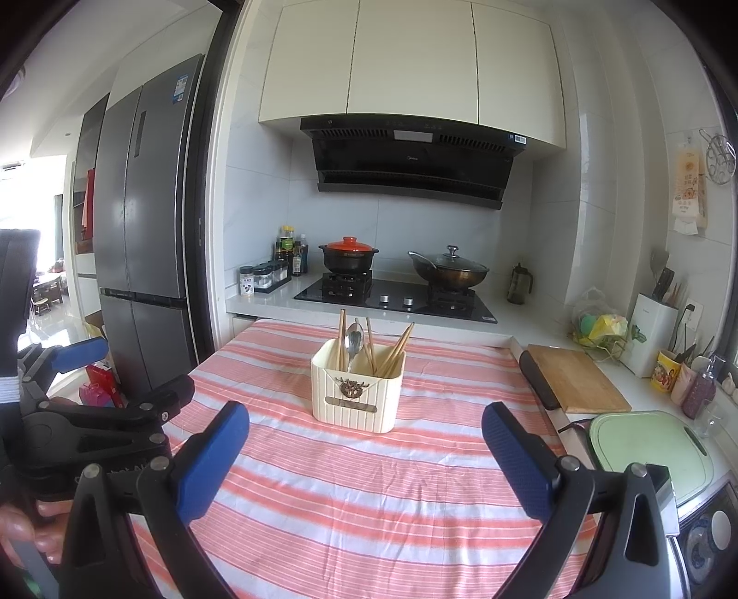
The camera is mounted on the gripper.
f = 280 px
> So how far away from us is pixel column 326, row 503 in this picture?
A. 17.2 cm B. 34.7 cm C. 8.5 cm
B
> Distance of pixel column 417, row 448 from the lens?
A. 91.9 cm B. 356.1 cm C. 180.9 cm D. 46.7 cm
D
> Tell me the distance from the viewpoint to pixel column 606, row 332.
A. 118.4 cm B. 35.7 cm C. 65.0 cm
C
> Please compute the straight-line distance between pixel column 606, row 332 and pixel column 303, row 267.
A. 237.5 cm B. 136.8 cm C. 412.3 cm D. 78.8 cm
B
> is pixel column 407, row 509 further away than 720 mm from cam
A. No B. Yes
A
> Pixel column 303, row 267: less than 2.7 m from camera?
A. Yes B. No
A
